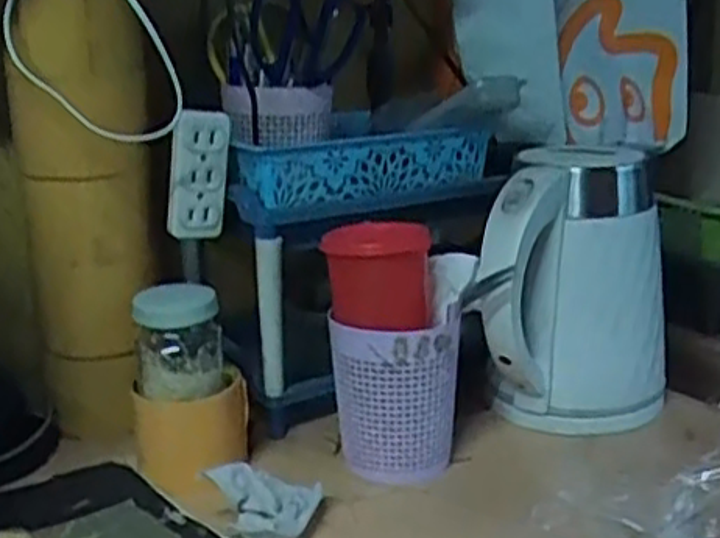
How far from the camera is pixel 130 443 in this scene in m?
0.704

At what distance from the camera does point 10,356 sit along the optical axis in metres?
0.782

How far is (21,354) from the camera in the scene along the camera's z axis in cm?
78.2

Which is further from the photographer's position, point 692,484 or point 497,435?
point 497,435

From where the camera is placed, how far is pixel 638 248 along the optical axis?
72.4 cm

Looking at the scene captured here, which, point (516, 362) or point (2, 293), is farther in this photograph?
point (2, 293)

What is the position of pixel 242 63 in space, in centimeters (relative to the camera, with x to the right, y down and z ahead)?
(-9.6, -16.8, 74.4)

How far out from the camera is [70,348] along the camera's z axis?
0.728 m

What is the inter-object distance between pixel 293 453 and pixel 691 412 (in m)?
0.328

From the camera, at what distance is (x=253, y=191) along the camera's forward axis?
70.5 cm

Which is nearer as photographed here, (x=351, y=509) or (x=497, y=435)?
(x=351, y=509)

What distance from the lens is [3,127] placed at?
0.734m

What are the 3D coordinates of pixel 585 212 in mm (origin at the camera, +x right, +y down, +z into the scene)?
(173, -43, 698)

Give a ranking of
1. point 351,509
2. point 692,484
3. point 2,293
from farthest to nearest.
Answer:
point 2,293
point 351,509
point 692,484

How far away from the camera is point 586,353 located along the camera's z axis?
28.30 inches

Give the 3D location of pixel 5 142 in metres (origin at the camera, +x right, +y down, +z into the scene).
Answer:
(-0.288, -0.102, 0.739)

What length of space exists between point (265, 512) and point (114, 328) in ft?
0.714

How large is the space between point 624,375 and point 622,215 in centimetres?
12.7

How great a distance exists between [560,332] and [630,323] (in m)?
0.059

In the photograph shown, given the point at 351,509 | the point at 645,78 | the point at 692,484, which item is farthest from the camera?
the point at 645,78

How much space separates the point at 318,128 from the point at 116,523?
1.166 feet

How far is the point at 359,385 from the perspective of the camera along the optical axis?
646mm

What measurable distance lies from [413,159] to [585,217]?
0.156 metres
